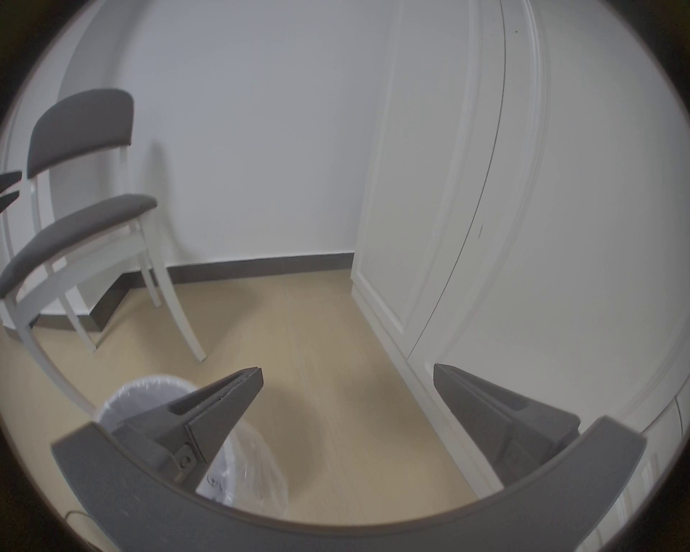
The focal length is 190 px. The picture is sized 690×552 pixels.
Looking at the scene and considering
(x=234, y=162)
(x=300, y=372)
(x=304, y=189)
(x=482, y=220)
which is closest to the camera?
(x=482, y=220)

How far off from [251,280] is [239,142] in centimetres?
56.3

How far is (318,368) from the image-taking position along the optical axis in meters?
0.486

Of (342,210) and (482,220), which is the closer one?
(482,220)

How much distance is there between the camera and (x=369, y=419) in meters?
0.379

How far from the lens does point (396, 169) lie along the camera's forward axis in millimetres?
416

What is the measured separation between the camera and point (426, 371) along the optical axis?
374mm

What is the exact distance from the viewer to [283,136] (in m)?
0.553

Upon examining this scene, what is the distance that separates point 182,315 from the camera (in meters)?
0.347

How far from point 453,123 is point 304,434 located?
692 millimetres

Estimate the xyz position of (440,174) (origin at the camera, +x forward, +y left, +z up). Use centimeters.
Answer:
(29.9, -17.8, 19.4)

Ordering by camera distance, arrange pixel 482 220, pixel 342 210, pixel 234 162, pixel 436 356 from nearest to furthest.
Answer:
pixel 482 220
pixel 436 356
pixel 234 162
pixel 342 210

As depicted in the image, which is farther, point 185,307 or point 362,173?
point 362,173

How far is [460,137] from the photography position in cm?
23.9

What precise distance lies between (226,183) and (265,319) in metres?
0.520

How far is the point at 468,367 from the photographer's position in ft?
0.899

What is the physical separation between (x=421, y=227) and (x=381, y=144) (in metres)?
0.291

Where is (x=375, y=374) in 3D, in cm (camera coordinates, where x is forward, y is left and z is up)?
(49.1, -8.7, -27.7)

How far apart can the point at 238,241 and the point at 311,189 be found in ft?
1.215

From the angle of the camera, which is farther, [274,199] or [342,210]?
[342,210]

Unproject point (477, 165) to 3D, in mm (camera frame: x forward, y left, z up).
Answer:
(227, -208, 177)

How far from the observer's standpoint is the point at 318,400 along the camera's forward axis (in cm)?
40.9

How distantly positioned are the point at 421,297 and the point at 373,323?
0.279m
